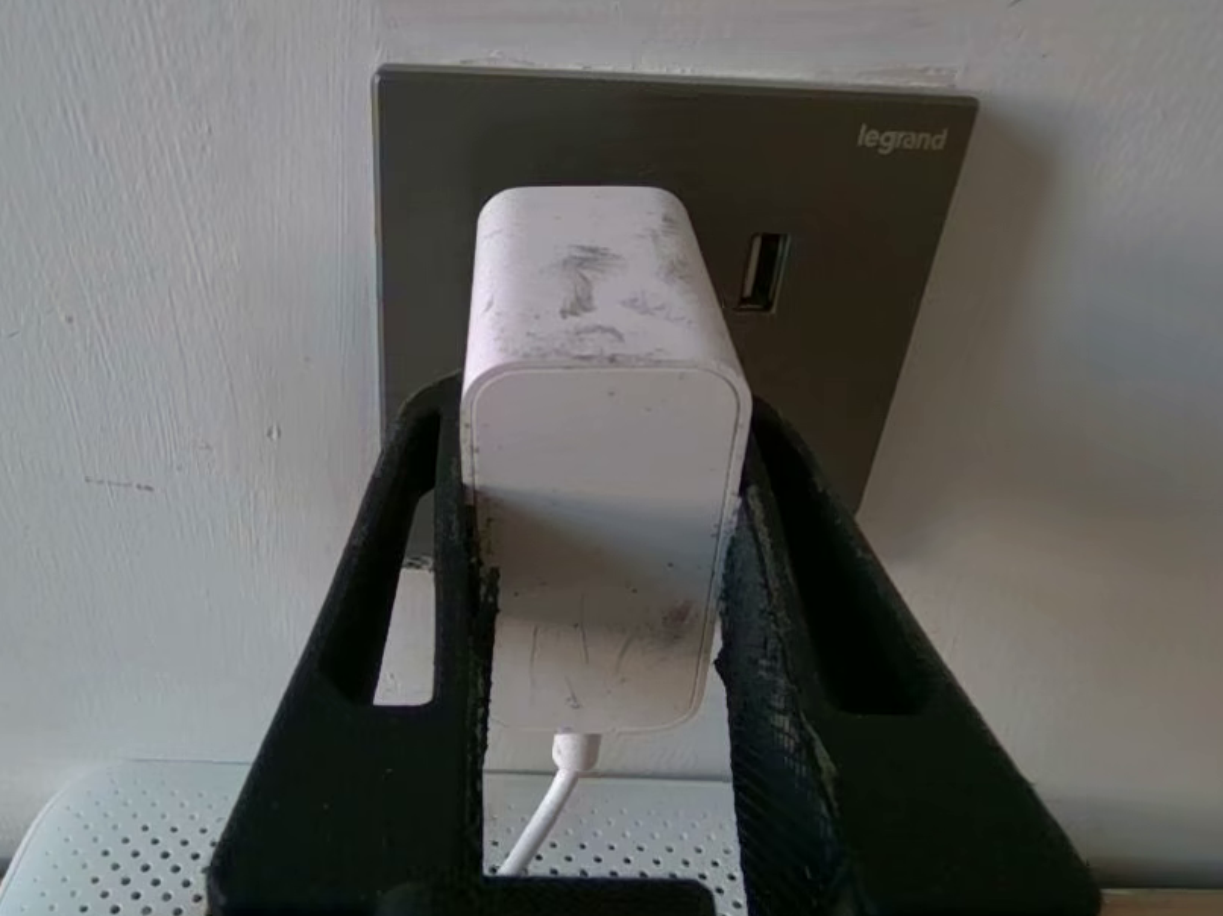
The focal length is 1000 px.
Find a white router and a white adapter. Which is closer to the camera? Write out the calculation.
White router: at (140, 868), depth: about 20.8 cm
White adapter: at (603, 502), depth: about 10.9 cm
Comparison: 10.9 < 20.8
Closer: white adapter
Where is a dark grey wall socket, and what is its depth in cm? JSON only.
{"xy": [868, 244], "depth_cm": 15.7}
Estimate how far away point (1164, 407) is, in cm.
18.5
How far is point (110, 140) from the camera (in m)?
0.159
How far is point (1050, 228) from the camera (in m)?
0.168
